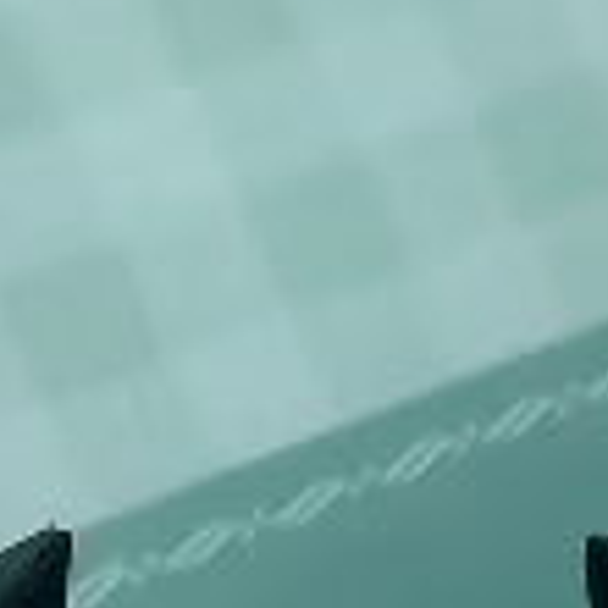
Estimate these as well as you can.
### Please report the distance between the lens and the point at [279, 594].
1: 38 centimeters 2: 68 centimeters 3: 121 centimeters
1

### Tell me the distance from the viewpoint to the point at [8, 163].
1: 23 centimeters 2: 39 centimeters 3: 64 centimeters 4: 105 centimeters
2

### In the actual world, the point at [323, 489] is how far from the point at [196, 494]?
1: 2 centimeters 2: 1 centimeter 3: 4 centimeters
3

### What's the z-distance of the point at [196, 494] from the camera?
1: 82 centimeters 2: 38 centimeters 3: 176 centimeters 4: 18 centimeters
2

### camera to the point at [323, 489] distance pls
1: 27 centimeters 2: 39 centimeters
2

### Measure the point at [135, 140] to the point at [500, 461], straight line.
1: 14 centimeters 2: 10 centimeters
1

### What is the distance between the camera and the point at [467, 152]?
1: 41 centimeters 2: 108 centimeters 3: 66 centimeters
1

